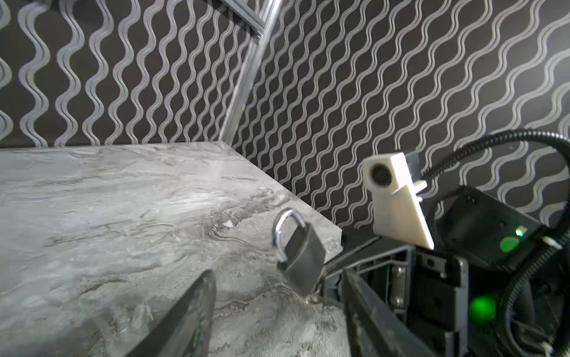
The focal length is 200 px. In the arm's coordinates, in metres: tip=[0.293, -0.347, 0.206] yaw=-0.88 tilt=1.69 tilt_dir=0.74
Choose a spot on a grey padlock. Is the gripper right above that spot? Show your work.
Grey padlock: pixel (300, 262)
Where the gripper would land: below the image
Error right in the image: about 0.014 m
Error up in the image: about 0.018 m
Image right, in the arm's axes = (cos(yaw), sin(yaw)) = (cos(-0.88), sin(-0.88)) = (0.637, -0.771)
Image up, in the arm's axes = (-sin(yaw), cos(yaw)) = (0.771, 0.637)
Move = error right * image right + error up * image up = 0.014 * (0.637, -0.771) + 0.018 * (0.771, 0.637) = (0.023, 0.001) m
Target = tip + move = (0.293, -0.347) + (0.023, 0.001) = (0.316, -0.346) m
Distance to move = sqrt(0.023^2 + 0.001^2) = 0.023 m
Lined up (within 0.02 m)? 0.023 >= 0.02, so no
